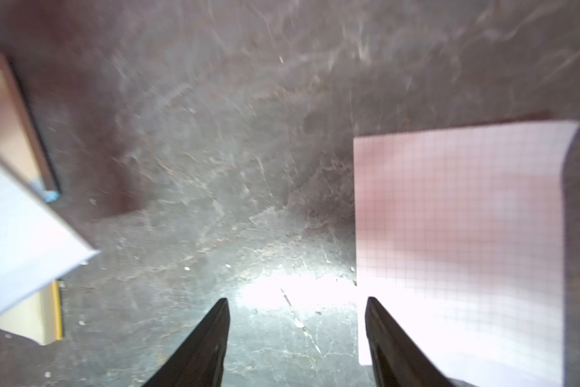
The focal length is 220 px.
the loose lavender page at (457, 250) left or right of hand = Right
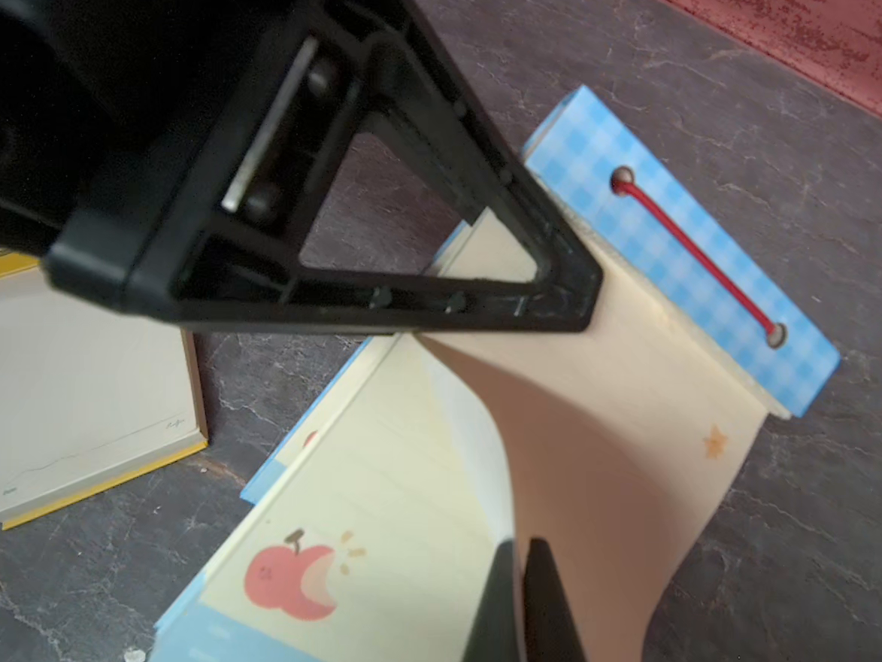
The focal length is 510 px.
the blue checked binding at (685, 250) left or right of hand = Right
